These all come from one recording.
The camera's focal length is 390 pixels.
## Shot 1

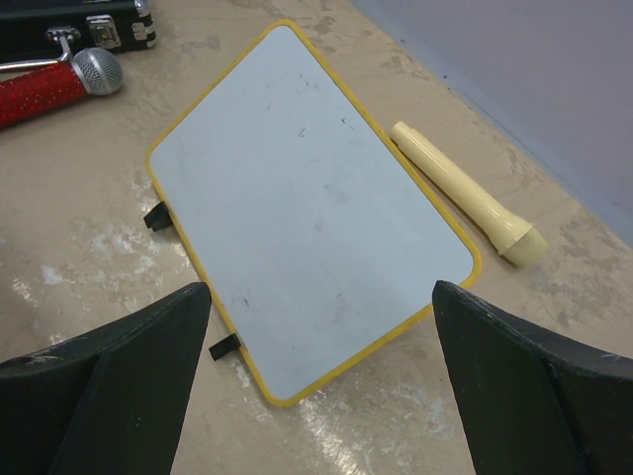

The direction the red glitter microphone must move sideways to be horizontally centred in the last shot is right.
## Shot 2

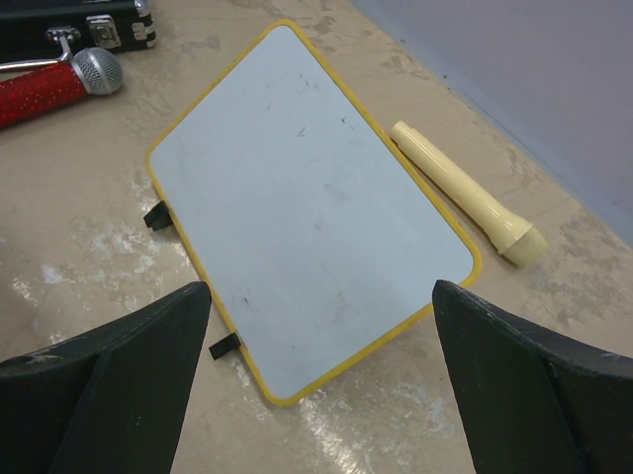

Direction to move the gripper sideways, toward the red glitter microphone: left.
